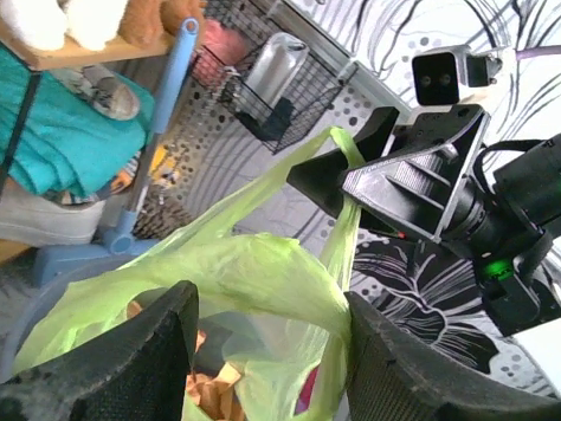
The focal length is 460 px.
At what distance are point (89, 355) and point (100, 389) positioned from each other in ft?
0.069

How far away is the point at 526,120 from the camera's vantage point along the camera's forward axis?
70.1cm

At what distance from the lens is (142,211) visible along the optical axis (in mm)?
832

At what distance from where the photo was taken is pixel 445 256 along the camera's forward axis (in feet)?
2.698

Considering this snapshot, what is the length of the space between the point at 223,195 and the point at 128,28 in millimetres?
501

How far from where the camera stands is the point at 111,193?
2.008ft

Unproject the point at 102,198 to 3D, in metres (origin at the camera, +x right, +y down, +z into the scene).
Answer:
(-0.237, -0.016, 0.608)

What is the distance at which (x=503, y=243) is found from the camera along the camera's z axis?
1.085 feet

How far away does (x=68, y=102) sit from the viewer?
570 mm

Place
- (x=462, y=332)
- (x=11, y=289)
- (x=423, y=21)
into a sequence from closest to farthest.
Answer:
(x=11, y=289)
(x=423, y=21)
(x=462, y=332)

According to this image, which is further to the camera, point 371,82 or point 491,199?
point 371,82

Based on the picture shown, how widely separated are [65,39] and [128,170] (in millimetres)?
197

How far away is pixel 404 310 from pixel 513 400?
0.868 metres

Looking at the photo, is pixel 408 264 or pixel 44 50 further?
pixel 408 264

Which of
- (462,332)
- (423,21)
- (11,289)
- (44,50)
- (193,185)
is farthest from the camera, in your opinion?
(193,185)

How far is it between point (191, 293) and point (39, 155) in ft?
1.507

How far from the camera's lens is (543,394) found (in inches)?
32.44

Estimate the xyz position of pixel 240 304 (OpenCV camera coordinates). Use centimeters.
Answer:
(-1.3, 3.1, 14.8)

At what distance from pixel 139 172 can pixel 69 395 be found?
25.03 inches

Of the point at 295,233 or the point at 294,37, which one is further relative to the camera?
the point at 295,233

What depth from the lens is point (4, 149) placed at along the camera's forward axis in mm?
495

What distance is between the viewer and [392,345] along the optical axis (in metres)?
0.094

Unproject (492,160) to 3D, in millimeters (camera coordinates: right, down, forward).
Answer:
(331, -77, 725)
